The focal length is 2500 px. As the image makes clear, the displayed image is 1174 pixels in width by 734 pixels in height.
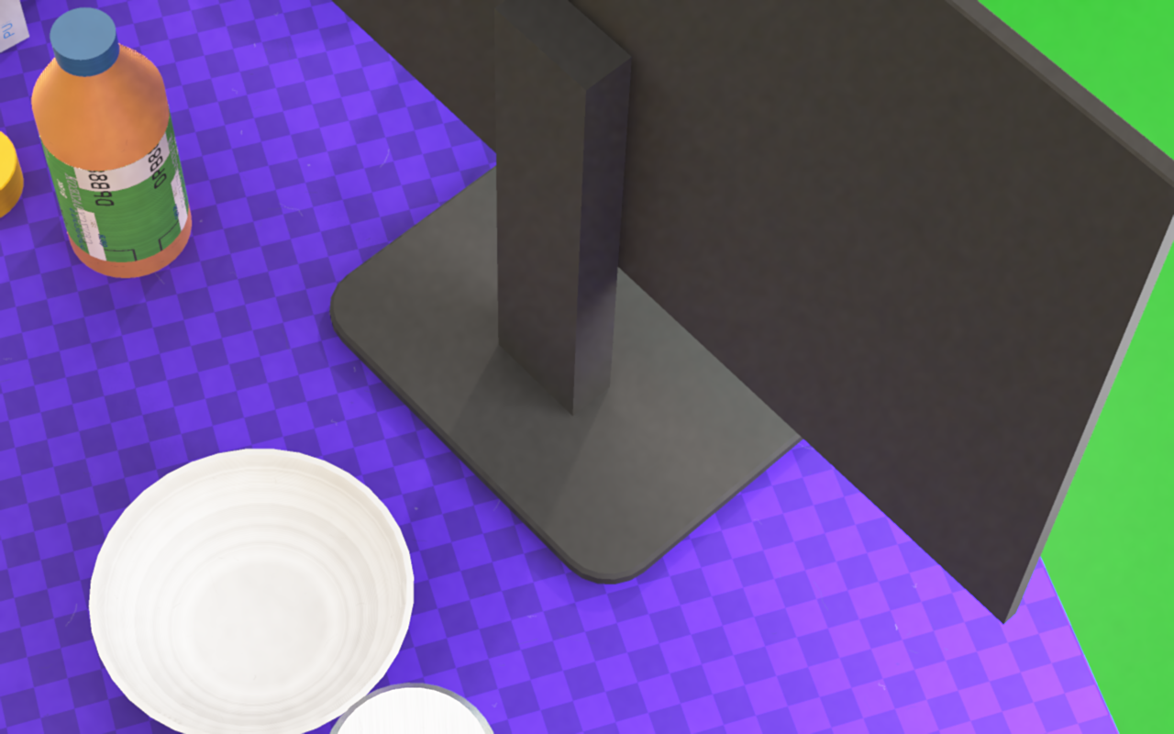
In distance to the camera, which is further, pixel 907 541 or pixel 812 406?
pixel 907 541

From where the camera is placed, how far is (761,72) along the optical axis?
933mm

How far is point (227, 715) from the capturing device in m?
1.15

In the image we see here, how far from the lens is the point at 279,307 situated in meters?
1.27

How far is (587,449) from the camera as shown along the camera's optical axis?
1220 mm

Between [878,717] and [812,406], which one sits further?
[878,717]

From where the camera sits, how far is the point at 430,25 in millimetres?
1143

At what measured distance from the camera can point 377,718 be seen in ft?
3.42

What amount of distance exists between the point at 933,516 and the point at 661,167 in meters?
0.18

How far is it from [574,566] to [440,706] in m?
0.16

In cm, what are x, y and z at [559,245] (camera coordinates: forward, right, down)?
(111.1, -1.2, -5.4)

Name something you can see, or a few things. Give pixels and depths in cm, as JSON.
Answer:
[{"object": "bowl", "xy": [251, 594], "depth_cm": 118.4}]

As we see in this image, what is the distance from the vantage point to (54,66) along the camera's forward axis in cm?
116.8

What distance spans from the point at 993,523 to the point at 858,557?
20.0 centimetres

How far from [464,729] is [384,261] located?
31.3cm

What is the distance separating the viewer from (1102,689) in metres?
2.12

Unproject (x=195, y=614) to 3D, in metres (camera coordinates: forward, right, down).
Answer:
(1.178, -0.184, 0.116)
